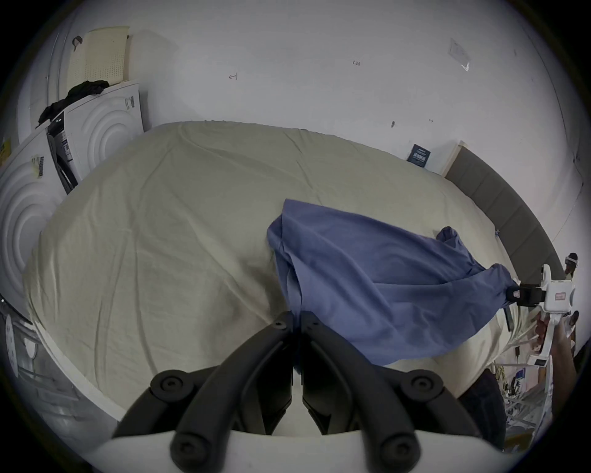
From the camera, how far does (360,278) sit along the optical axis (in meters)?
0.187

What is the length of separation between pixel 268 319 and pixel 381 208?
380mm

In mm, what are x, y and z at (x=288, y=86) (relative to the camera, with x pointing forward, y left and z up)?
(721, 38, 817)

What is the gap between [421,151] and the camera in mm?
949

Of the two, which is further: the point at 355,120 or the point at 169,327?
the point at 355,120

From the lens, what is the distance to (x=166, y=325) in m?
0.169

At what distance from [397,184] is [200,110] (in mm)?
1136

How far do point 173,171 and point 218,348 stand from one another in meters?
0.439

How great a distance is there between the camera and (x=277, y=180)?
1.335 ft

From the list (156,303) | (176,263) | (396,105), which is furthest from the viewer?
(396,105)

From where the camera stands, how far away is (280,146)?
581mm

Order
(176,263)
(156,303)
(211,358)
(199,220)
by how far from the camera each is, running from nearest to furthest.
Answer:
(211,358) → (156,303) → (176,263) → (199,220)

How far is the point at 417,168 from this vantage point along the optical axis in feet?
2.837

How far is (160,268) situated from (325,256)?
24.6cm

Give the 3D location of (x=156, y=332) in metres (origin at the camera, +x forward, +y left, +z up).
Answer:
(0.158, 0.183, -0.125)

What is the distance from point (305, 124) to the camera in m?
0.884

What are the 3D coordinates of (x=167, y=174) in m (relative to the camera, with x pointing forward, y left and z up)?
(0.361, 0.338, 0.165)

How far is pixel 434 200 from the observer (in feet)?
1.873

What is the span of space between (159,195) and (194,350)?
0.333 metres

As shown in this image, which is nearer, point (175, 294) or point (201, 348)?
point (201, 348)

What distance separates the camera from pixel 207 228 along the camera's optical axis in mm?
279

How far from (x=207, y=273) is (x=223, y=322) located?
77mm

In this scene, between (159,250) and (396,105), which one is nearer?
(159,250)
